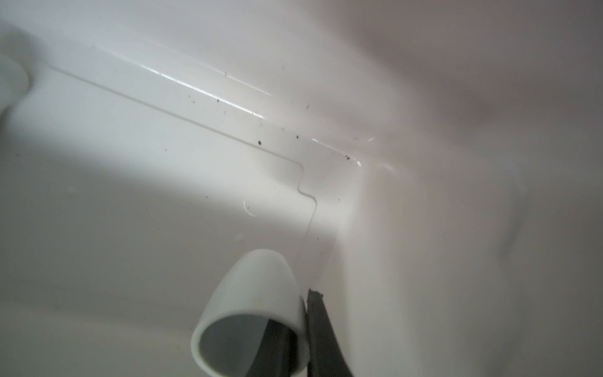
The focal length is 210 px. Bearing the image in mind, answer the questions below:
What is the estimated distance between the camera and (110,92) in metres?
0.131

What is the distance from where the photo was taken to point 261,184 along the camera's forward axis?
16.4cm

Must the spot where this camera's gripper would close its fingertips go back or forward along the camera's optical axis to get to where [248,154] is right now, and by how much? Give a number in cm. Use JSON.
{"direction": "forward", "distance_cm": 6.1}

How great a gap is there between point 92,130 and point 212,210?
8.7 centimetres

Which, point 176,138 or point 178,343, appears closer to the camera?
point 176,138

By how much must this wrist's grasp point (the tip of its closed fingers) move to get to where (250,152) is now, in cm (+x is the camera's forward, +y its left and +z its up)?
(6.1, 3.5, 7.1)

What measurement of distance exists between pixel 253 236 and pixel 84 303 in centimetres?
13.5

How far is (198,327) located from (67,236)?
14.1cm

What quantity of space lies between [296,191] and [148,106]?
11.4 cm

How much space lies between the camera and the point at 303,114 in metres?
0.157

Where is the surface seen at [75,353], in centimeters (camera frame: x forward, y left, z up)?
(16.9, 17.9, -12.8)

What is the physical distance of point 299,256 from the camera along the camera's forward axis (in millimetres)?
184

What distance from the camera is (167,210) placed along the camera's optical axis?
15.5cm

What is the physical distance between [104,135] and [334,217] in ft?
0.565

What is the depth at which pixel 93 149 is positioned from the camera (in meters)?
0.137

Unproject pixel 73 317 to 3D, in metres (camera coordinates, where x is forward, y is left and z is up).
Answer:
(0.162, 0.174, -0.097)

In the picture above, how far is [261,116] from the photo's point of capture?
0.151 m

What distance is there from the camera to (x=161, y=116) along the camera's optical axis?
5.44 inches

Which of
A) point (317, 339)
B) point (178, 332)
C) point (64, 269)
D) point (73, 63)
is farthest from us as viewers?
point (178, 332)

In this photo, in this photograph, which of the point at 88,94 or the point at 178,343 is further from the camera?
the point at 178,343

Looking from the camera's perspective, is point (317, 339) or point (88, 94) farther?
point (88, 94)

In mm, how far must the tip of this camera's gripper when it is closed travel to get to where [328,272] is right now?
104

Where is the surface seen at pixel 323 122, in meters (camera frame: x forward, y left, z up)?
(0.161, -0.018, 0.044)

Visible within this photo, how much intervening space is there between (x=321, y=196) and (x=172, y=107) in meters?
0.122

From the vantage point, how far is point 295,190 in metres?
0.170

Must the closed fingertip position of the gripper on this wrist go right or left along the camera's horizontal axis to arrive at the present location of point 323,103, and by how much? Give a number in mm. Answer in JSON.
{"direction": "right", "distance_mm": 19}

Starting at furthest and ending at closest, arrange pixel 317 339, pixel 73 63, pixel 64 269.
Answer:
pixel 64 269 → pixel 73 63 → pixel 317 339
